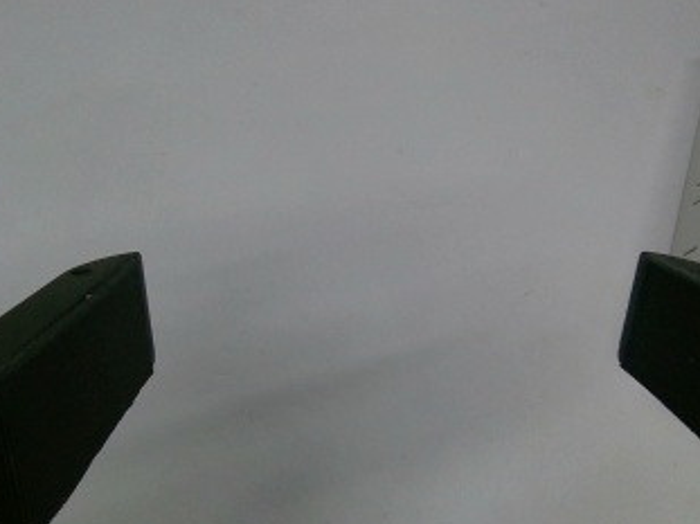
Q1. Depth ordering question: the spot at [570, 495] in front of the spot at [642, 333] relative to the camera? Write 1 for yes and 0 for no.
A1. 0

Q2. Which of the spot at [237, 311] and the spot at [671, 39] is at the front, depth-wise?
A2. the spot at [237, 311]

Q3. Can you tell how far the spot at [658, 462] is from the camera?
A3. roughly 16.9 centimeters

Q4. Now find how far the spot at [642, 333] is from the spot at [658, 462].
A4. roughly 11.2 centimeters

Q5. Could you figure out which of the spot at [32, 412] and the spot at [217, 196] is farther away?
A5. the spot at [217, 196]

